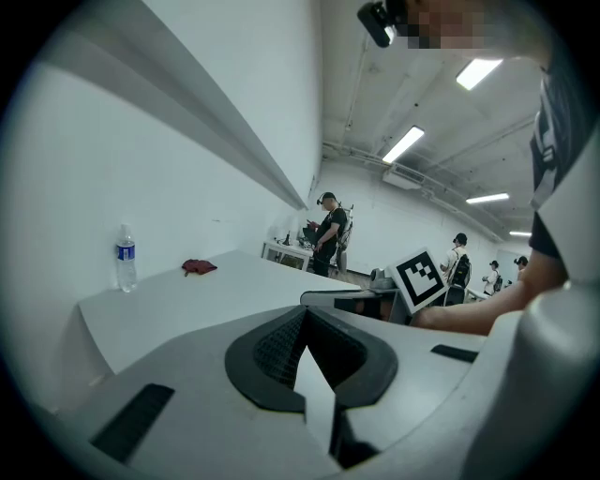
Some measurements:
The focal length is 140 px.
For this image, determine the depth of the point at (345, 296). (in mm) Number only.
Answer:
164
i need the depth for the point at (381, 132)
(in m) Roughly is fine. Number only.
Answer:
2.00
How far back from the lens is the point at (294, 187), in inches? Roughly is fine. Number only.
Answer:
61
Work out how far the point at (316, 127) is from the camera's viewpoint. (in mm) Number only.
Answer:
1730
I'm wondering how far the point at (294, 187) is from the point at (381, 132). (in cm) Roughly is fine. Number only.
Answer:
209
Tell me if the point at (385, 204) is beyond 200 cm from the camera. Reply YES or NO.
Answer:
YES
